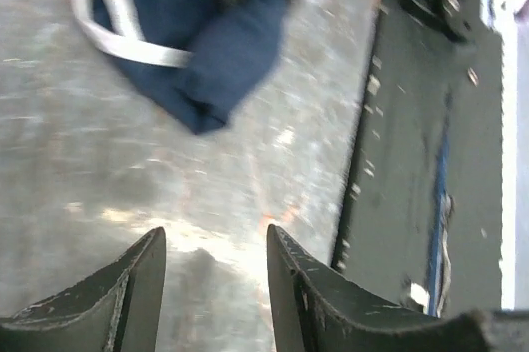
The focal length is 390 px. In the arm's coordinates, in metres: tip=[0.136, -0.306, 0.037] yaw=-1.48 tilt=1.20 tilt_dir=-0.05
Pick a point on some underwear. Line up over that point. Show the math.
Underwear: pixel (195, 37)
Going straight down, the gripper lands at: (194, 248)
Gap right in the picture ≈ -0.006 m
Gap up in the picture ≈ 0.098 m
Picture right, in the arm's axes = (cos(yaw), sin(yaw)) = (cos(-1.48), sin(-1.48)) = (0.091, -0.996)
Picture up, in the arm's axes = (-sin(yaw), cos(yaw)) = (0.996, 0.091)
Move = gap right × picture right + gap up × picture up = -0.006 × (0.091, -0.996) + 0.098 × (0.996, 0.091) = (0.097, 0.015) m
Target = tip + move = (0.136, -0.306) + (0.097, 0.015) = (0.233, -0.291) m
Distance to move = √(0.097² + 0.015²) = 0.098 m
Lined up before moving (within 0.02 m)? 0.098 ≥ 0.02, so no
